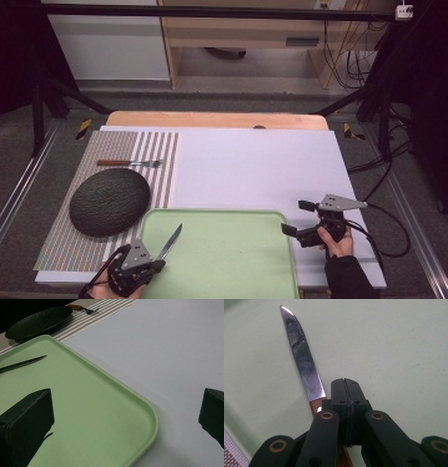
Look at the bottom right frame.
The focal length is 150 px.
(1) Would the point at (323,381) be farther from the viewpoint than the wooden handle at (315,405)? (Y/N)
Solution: Y
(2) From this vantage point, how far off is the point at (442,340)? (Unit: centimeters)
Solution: Around 15.2 centimeters.
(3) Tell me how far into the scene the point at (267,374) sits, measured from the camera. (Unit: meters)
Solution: Around 0.123 meters.
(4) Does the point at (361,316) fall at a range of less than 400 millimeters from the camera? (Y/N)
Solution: Y
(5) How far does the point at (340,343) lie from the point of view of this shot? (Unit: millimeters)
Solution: Its depth is about 141 millimeters.
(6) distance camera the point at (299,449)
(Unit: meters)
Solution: I'd estimate 0.059 meters.
